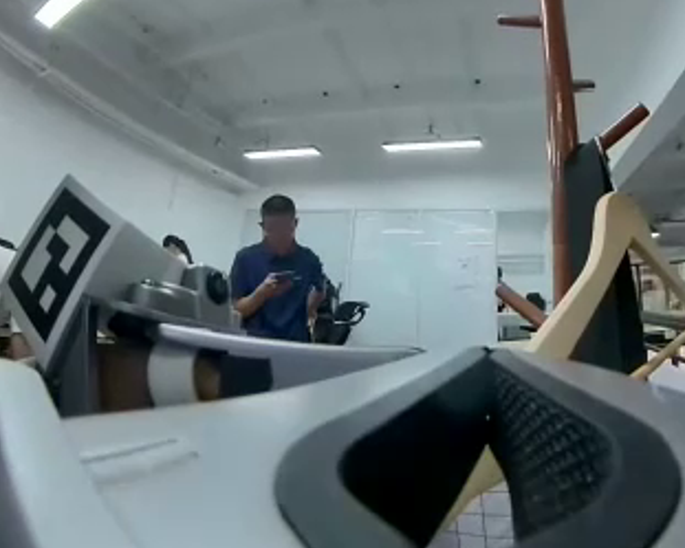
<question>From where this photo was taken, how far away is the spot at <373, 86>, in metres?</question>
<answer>3.881 metres</answer>
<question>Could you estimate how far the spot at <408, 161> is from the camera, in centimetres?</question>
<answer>498.6 centimetres</answer>
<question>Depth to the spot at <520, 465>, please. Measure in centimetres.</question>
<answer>8.5 centimetres</answer>
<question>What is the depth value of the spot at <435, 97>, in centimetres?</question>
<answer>377.9 centimetres</answer>
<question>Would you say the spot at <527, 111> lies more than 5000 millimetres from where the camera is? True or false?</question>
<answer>false</answer>
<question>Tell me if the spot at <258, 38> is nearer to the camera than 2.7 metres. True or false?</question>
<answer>false</answer>
